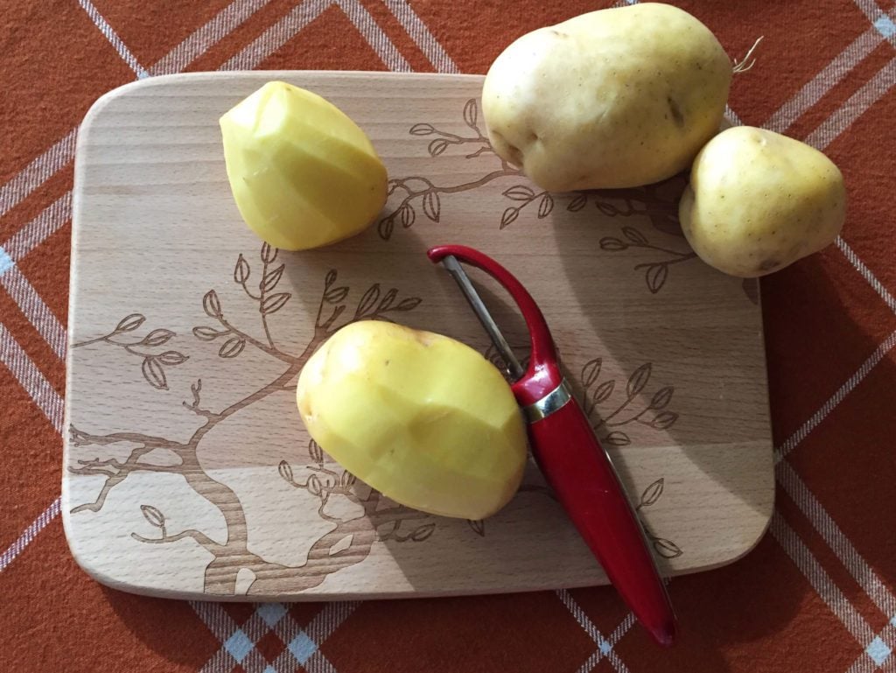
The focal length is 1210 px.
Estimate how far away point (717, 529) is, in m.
0.531
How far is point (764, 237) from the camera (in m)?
0.495
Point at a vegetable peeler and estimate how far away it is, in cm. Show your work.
Pixel: (571, 450)
Edges: (464, 246), (671, 643)
Span in pixels = sqrt((671 - 464)^2 + (643 - 246)^2) = 448 px
Real span: about 18.6 cm
Distance = focal length * real span / span in pixels = 1210 * 18.6 / 448 = 50.2 cm
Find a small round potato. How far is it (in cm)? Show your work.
Pixel: (760, 201)
Edges: (678, 214), (845, 189)
Span in pixels = sqrt((845 - 678)^2 + (214 - 189)^2) = 169 px
Real span: about 6.9 cm
Distance = focal length * real span / span in pixels = 1210 * 6.9 / 169 = 49.4 cm
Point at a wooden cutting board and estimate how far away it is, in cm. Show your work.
Pixel: (262, 313)
Edges: (73, 330), (767, 400)
Span in pixels = sqrt((767 - 73)^2 + (400 - 330)^2) = 698 px
Real span: about 30.1 cm
Distance = focal length * real span / span in pixels = 1210 * 30.1 / 698 = 52.2 cm
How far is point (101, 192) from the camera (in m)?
0.521
